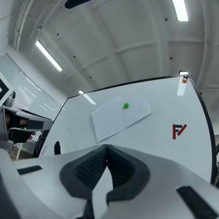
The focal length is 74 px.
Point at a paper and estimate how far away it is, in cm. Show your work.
Pixel: (118, 116)
Edge pixels: (93, 127), (143, 100)
Apparent size = sqrt((143 - 93)^2 + (127 - 100)^2) = 57 px
True size ≈ 31.3 cm
Distance from the camera = focal length * true size / apparent size = 74 * 31.3 / 57 = 40.6 cm
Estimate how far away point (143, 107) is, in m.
0.339
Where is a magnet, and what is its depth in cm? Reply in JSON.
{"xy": [126, 105], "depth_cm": 38.5}
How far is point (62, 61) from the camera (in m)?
2.626
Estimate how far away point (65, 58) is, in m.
2.477
